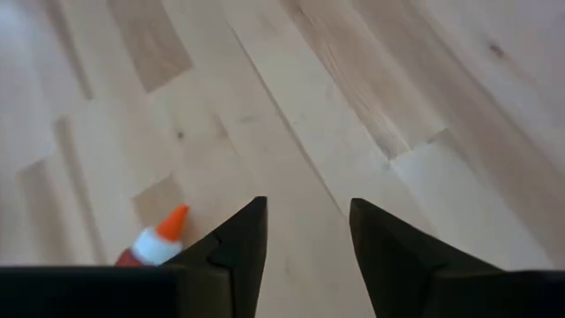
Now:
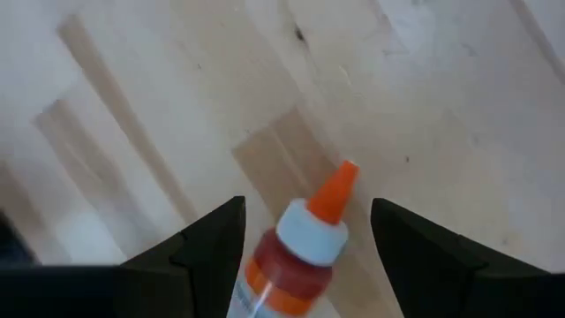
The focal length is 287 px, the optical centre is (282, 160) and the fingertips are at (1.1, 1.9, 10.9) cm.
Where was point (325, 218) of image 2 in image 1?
[168, 238]
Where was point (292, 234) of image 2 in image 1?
[145, 249]
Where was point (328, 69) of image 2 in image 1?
[192, 154]
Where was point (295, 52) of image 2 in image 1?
[176, 144]
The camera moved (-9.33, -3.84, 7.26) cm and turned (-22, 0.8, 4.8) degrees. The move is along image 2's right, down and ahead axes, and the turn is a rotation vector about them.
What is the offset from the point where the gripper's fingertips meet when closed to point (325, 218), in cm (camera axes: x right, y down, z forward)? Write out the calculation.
Same point in image 1: (168, 238)
Lens distortion: small
Without the rotation = (168, 238) rotated by (22, -0.8, -4.8) degrees = (169, 135)
Shift in x = 169 - 325 = -156 px
Pixels from centre = 169 - 282 = -113 px
Depth = (focal length × move right - pixels from centre × move ahead) / shift = (287 × (-9.33) - (-113) × 7.26) / (-156) = (-2677.71 - (-820.38)) / (-156) = -1857.33 / (-156) = 11.9 cm
Right of the camera = (x - centre x) × depth / focal length = (325 - 282) × 11.9 / 287 = 1.8 cm
Down from the camera = (y - centre y) × depth / focal length = (218 - 160) × 11.9 / 287 = 2.4 cm
Offset = (right, down, depth) - fingertips = (1.8, 2.4, 11.9) - (1.1, 1.9, 10.9) = (0.7, 0.5, 1.0) cm
Would the fingertips close on that exact spot? maybe
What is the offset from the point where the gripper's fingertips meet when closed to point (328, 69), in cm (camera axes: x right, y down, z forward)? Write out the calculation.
Same point in image 1: (192, 154)
Lens distortion: small
Without the rotation = (192, 154) rotated by (22, -0.8, -4.8) degrees = (175, 46)
Shift in x = 175 - 328 = -153 px
Pixels from centre = 175 - 282 = -107 px
Depth = (focal length × move right - pixels from centre × move ahead) / shift = (287 × (-9.33) - (-107) × 7.26) / (-153) = (-2677.71 - (-776.82)) / (-153) = -1900.89 / (-153) = 12.4 cm
Right of the camera = (x - centre x) × depth / focal length = (328 - 282) × 12.4 / 287 = 2.0 cm
Down from the camera = (y - centre y) × depth / focal length = (69 - 160) × 12.4 / 287 = -3.9 cm
Offset = (right, down, depth) - fingertips = (2.0, -3.9, 12.4) - (1.1, 1.9, 10.9) = (0.9, -5.8, 1.5) cm
Would the fingertips close on that exact spot? no
